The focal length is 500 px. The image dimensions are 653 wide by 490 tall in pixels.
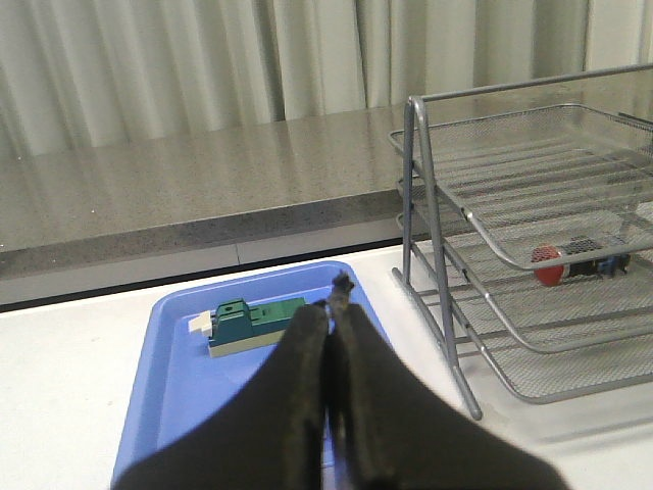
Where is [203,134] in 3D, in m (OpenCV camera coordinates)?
(-0.320, -0.227, 1.295)

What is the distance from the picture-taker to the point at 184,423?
0.492m

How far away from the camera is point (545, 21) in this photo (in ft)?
4.363

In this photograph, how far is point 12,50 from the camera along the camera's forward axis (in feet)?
3.832

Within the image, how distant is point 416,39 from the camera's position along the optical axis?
1.311 m

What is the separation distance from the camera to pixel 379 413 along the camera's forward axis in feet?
0.237

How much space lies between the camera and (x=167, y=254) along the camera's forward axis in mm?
754

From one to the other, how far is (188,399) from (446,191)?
0.336 metres

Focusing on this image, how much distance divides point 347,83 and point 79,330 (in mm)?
888

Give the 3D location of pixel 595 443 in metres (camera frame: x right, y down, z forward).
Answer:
(0.222, 0.183, 0.417)

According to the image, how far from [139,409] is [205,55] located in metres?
0.954

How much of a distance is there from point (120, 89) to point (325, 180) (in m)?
0.728

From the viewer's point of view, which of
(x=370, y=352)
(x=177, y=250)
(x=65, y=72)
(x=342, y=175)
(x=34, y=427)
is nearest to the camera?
(x=370, y=352)

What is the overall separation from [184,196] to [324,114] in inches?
23.29

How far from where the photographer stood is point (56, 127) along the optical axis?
1.272 meters

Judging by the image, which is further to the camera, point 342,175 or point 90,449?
point 342,175

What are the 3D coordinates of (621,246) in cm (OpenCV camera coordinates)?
(22.3, 1.8, 38.2)

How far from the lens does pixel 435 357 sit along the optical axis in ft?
1.780

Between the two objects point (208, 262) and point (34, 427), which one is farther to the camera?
point (208, 262)

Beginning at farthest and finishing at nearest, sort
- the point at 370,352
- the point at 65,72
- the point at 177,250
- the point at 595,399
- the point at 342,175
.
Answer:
the point at 65,72 > the point at 342,175 > the point at 177,250 > the point at 595,399 > the point at 370,352

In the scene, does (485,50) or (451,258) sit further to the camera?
(485,50)

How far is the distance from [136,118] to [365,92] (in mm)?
604

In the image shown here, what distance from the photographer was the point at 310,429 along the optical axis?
7.5cm
